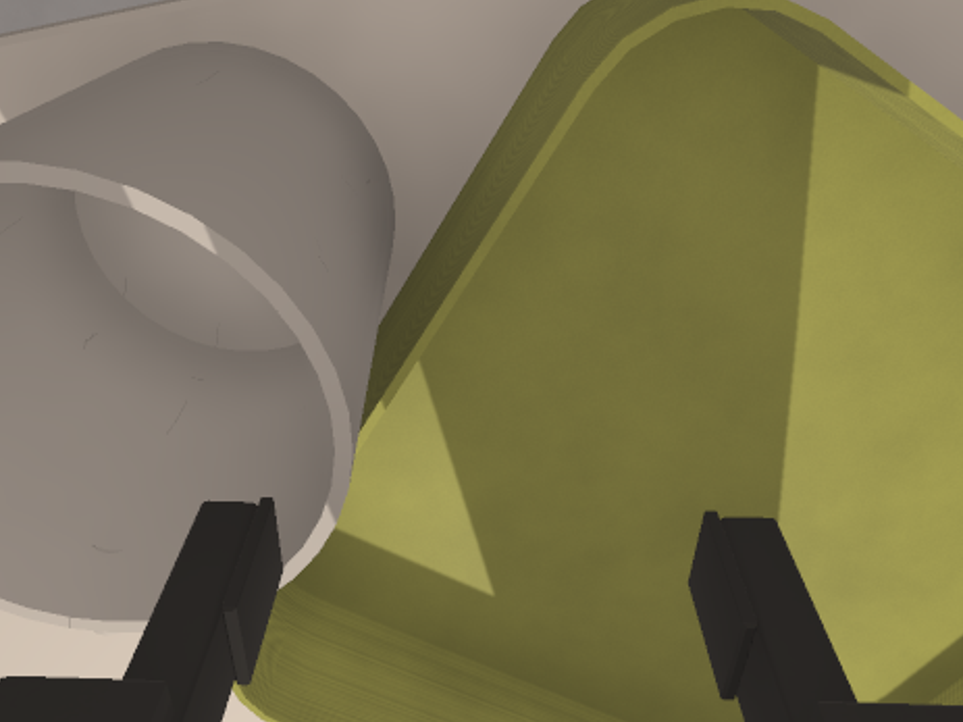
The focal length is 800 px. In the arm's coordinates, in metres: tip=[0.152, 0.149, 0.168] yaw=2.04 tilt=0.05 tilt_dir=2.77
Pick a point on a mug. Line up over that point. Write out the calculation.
Mug: at (102, 333)
Where the gripper would land: (473, 270)
Offset right in the picture ≈ -0.102 m
Offset up in the picture ≈ -0.011 m
Picture right, in the arm's axes = (cos(yaw), sin(yaw)) = (cos(2.04), sin(2.04)) = (-0.452, 0.892)
Picture up, in the arm's axes = (-sin(yaw), cos(yaw)) = (-0.892, -0.452)
Move = offset right * picture right + offset up * picture up = -0.102 * (-0.452, 0.892) + (-0.011) * (-0.892, -0.452) = (0.056, -0.086) m
Goal = tip + move = (0.152, 0.149) + (0.056, -0.086) = (0.208, 0.063) m
Distance to move = sqrt(0.056^2 + (-0.086)^2) = 0.103 m
Lined up to begin with (within 0.02 m)? 0.103 >= 0.02, so no
